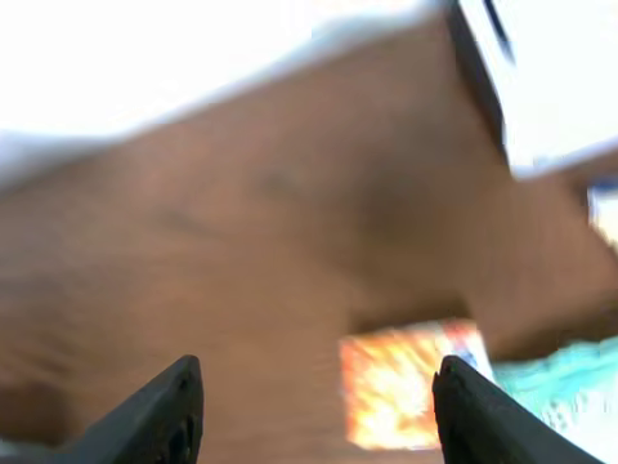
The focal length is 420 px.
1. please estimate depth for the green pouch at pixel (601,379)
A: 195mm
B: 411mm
A
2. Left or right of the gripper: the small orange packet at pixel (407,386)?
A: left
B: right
B
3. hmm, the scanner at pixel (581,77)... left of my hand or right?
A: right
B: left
A
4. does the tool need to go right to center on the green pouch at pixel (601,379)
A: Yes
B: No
A
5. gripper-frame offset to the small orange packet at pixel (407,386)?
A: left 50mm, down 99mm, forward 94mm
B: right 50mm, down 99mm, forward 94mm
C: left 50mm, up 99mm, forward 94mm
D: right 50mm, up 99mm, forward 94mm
B
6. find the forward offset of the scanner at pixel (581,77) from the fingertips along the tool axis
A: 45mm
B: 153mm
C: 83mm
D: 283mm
B
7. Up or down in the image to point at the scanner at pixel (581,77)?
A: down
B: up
B
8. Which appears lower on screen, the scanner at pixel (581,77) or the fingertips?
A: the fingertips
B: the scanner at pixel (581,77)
A
